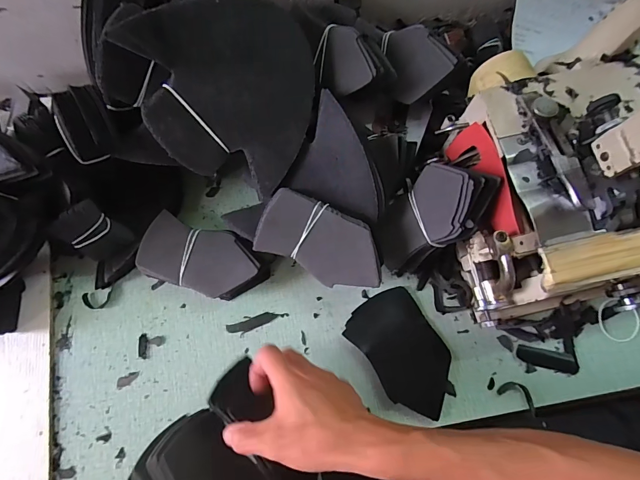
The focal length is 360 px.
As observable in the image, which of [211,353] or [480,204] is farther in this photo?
[211,353]

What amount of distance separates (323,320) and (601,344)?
34.0 centimetres

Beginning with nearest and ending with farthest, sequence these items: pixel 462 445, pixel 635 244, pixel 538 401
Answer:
pixel 462 445
pixel 635 244
pixel 538 401

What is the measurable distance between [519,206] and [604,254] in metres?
0.08

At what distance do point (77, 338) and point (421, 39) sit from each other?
0.54 metres

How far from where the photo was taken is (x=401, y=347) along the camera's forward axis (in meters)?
0.43

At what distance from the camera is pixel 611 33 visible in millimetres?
362

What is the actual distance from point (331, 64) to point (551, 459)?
41.8 centimetres

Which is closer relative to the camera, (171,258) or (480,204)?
(480,204)

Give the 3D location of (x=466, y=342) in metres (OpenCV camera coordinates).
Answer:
(0.179, 0.126, 0.439)

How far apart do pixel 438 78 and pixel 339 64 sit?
114mm

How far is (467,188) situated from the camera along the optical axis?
347 mm

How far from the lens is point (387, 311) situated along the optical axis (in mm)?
445

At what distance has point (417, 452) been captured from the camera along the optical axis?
0.861ft

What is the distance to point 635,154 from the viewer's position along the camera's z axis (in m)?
0.27

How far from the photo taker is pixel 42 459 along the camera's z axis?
396 millimetres

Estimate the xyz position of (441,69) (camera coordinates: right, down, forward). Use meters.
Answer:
(0.137, -0.192, 0.404)

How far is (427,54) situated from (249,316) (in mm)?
374

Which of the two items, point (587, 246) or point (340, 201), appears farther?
point (340, 201)

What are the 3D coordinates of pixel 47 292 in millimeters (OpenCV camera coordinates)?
(-340, 65, 448)

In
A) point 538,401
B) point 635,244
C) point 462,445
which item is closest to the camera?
point 462,445

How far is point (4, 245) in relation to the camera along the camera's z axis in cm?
37.5

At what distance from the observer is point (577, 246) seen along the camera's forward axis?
1.073ft
